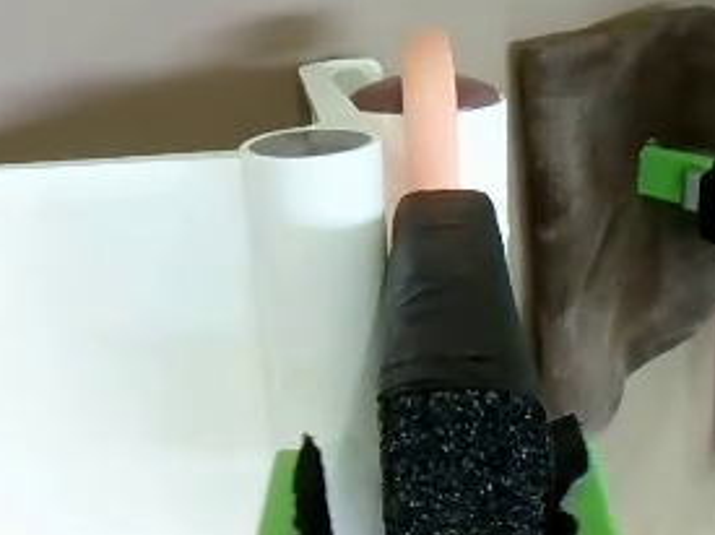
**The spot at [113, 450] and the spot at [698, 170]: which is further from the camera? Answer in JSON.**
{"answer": "spot at [698, 170]"}

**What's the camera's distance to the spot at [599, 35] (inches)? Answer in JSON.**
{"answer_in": 14.0}

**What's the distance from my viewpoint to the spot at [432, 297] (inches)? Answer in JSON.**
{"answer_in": 5.3}

